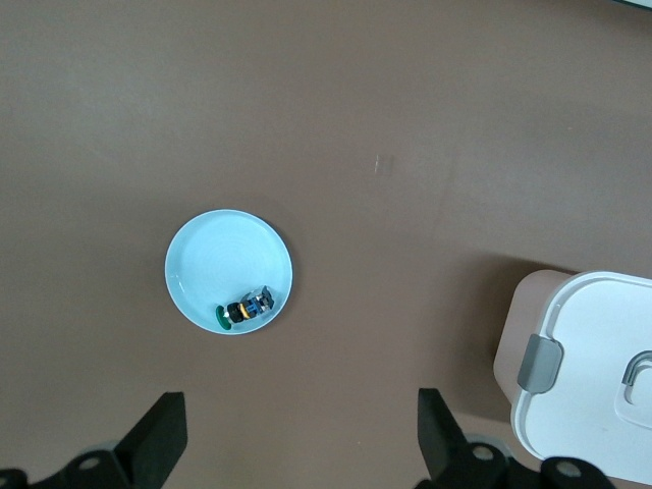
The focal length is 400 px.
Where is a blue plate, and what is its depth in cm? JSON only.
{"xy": [227, 254], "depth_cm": 58.5}
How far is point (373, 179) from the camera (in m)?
0.567
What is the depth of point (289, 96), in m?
0.552
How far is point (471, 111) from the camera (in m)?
0.552
